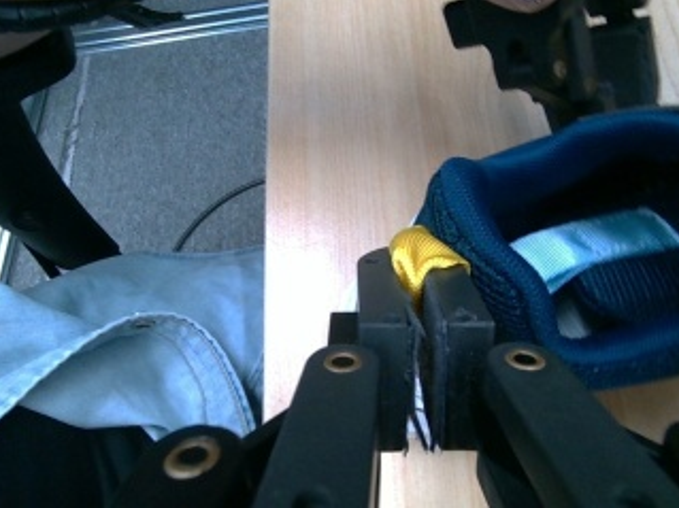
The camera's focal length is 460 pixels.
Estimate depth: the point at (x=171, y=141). roughly 1102 millimetres
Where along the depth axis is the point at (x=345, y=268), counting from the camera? roughly 218 millimetres
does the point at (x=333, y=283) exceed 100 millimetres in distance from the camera yes
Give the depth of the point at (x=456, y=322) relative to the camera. roughly 74 millimetres
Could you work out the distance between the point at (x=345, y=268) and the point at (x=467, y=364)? roughly 144 millimetres
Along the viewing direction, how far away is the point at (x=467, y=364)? roughly 75 millimetres
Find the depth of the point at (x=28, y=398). roughly 229 millimetres
